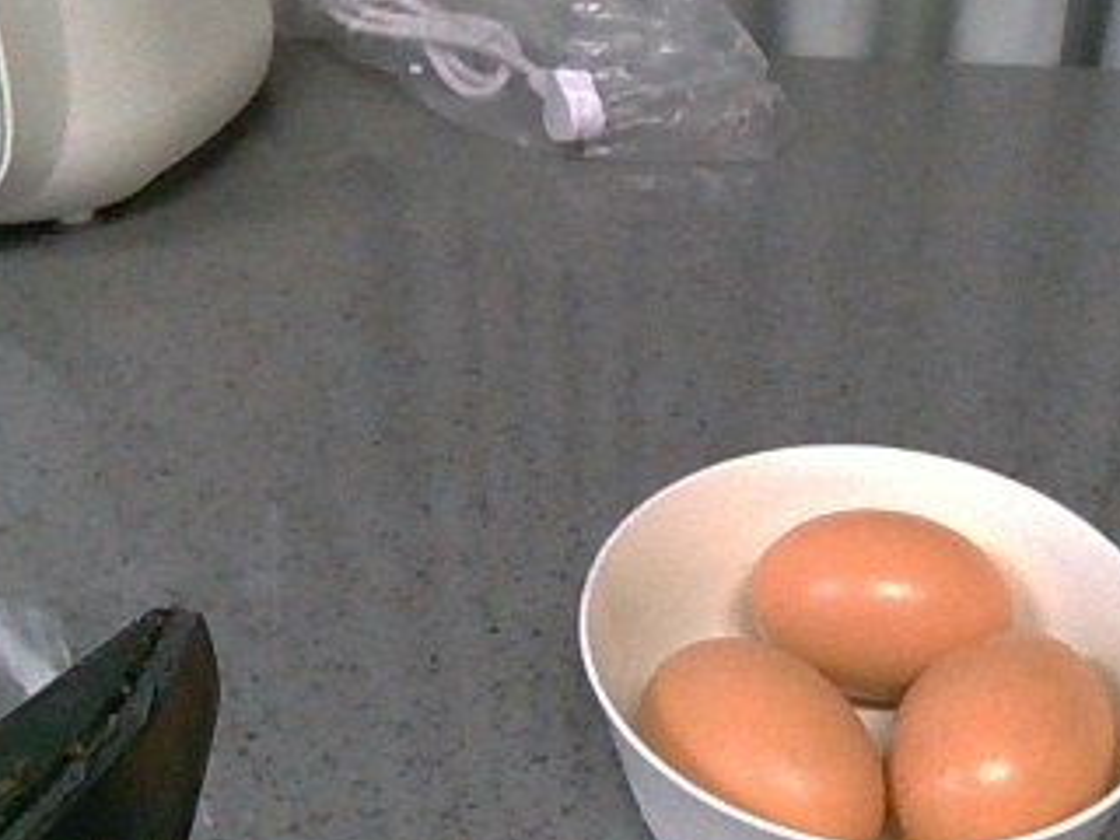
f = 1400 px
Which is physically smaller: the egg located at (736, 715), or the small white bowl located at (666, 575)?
The egg
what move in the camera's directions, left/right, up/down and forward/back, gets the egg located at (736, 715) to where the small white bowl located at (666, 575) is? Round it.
Left by 0.01 meters / up by 0.02 meters / forward by 0.04 meters
